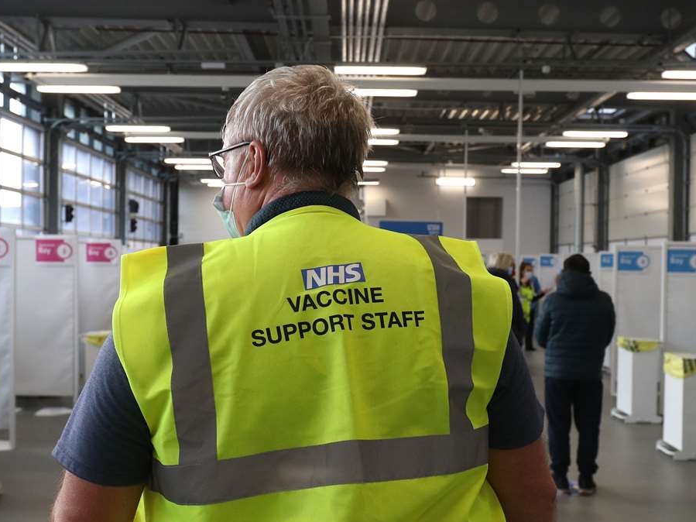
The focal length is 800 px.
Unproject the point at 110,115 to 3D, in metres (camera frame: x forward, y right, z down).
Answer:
(17.05, -5.06, -3.10)

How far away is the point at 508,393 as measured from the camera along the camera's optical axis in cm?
117

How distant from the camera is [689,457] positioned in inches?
280

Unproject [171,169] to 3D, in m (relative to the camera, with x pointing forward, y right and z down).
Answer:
(24.45, -5.40, -2.77)

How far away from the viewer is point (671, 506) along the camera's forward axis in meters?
5.64

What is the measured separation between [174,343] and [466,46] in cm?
1246

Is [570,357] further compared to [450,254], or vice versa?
[570,357]

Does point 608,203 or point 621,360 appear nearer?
point 621,360

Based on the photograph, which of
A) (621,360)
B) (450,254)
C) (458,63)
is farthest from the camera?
(458,63)

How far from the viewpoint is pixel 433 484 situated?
3.40 ft

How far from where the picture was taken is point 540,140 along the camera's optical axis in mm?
14150

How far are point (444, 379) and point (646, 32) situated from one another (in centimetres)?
1106

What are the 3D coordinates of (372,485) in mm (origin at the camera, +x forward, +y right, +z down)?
(986, 30, 280)

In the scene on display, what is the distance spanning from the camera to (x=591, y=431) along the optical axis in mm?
5869

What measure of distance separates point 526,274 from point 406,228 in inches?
89.4

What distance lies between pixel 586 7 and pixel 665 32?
1223mm

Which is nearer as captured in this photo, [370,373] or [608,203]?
[370,373]

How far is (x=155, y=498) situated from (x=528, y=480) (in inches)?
22.6

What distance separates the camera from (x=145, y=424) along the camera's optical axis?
3.28 ft

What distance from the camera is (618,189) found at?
19.3 meters

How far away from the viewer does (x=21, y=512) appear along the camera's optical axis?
210 inches

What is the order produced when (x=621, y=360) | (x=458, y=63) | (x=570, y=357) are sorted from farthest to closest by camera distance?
(x=458, y=63)
(x=621, y=360)
(x=570, y=357)

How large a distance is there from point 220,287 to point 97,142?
19101 mm
